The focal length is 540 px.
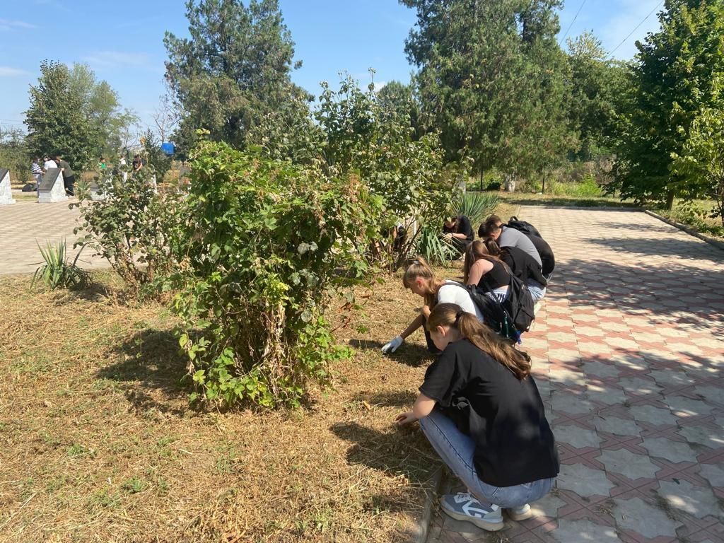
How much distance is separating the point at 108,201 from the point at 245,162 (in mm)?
3028

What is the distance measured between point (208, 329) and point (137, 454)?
50.6 inches

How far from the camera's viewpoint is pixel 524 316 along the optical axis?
178 inches

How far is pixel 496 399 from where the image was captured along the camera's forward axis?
2512 millimetres

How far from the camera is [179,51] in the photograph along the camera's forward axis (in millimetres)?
37156

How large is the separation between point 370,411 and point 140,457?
1.48m

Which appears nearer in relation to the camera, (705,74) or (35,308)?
(35,308)

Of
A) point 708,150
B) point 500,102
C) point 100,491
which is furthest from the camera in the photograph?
point 500,102

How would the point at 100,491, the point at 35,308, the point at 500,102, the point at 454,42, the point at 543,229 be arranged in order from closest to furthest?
1. the point at 100,491
2. the point at 35,308
3. the point at 543,229
4. the point at 500,102
5. the point at 454,42

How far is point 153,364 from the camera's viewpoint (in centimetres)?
432

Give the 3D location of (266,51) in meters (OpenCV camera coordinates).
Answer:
(-6.71, -15.54, 38.03)

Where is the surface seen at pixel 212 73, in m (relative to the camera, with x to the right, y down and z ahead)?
(-10.37, -13.76, 37.38)

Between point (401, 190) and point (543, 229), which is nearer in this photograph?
point (401, 190)

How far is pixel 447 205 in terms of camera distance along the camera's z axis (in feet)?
24.4

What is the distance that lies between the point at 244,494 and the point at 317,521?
431 mm

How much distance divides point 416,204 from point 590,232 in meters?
8.43

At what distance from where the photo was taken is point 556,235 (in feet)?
43.1

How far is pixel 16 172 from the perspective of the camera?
29.0 metres

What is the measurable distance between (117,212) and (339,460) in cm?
378

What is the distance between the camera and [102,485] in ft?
9.29

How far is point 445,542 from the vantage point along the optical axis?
8.65 feet

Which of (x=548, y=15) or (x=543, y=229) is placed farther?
(x=548, y=15)

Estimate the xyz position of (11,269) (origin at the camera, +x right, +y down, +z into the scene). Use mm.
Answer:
(-5064, -36, 7789)
